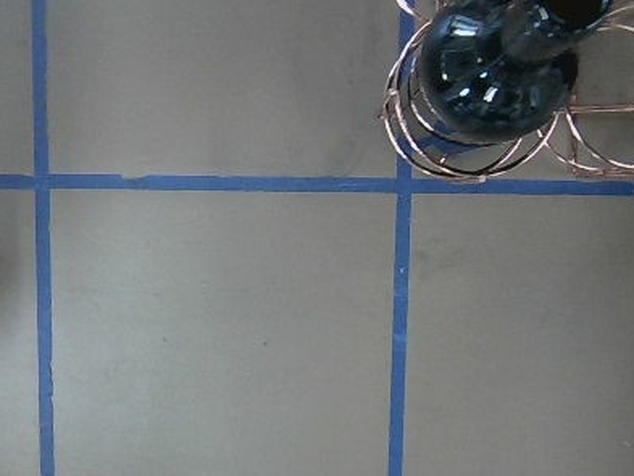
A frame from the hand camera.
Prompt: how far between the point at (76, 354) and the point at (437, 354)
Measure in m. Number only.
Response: 0.250

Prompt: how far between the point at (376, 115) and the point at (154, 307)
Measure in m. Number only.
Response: 0.199

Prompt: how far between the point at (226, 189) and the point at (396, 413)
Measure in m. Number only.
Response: 0.193

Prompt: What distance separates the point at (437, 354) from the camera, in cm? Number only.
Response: 51.0

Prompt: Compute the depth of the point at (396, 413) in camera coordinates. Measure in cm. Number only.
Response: 51.4

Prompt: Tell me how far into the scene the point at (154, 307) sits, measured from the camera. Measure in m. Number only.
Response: 0.510

